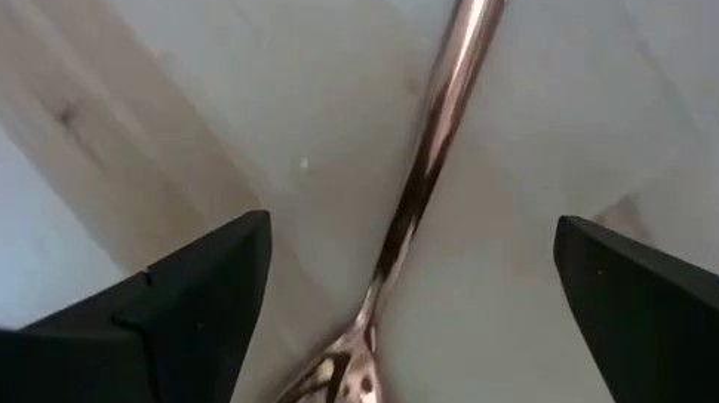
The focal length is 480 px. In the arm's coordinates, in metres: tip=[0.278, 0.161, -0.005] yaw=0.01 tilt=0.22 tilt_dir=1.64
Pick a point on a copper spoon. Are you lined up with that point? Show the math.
Copper spoon: pixel (335, 387)
Going straight down, the gripper lands at: (415, 225)
Error right in the image ≈ -0.019 m
Error up in the image ≈ -0.045 m
Image right, in the arm's axes = (cos(yaw), sin(yaw)) = (cos(0.01), sin(0.01)) = (1.000, 0.010)
Image up, in the arm's axes = (-sin(yaw), cos(yaw)) = (-0.010, 1.000)
Move = error right · image right + error up · image up = -0.019 · (1.000, 0.010) + (-0.045) · (-0.010, 1.000) = (-0.019, -0.045) m
Target = tip + move = (0.278, 0.161) + (-0.019, -0.045) = (0.259, 0.116) m
Length of the move = √((-0.019)² + (-0.045)²) = 0.049 m
Lined up (within 0.02 m)? 0.049 ≥ 0.02, so no
